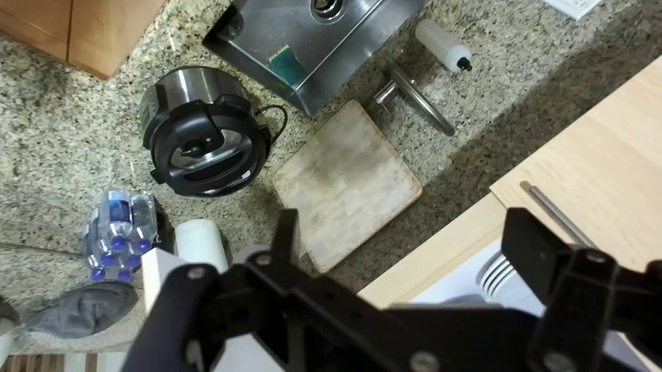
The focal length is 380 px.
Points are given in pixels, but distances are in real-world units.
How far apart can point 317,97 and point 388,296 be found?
669 millimetres

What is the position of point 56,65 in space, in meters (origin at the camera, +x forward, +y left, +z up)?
(0.748, 0.546, 0.239)

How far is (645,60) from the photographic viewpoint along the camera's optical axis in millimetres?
756

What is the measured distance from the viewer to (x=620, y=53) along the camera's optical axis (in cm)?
78.4

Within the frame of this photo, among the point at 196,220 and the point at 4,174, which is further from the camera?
the point at 196,220

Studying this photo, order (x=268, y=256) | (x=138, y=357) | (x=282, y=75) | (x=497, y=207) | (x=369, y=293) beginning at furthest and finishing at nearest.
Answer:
(x=282, y=75), (x=369, y=293), (x=497, y=207), (x=268, y=256), (x=138, y=357)

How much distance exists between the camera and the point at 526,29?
916 mm

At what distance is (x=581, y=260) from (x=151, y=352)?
121 mm

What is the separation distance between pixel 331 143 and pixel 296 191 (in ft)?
0.583

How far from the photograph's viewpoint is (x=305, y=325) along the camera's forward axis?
0.092m

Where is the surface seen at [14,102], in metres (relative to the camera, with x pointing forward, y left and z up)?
(0.764, 0.641, 0.171)

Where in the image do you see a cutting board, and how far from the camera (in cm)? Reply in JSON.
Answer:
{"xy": [349, 180], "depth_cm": 105.6}

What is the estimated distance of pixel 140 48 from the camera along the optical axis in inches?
30.83

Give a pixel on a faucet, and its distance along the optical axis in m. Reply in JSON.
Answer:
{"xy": [419, 98], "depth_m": 0.782}

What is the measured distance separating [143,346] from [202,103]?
2.268 ft

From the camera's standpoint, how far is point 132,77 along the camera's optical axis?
816mm

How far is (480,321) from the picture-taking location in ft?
0.303

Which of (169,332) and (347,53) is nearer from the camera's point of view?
(169,332)

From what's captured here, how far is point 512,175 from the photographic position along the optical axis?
21.86 inches

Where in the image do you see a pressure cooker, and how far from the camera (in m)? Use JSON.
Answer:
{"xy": [207, 134], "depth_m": 0.702}
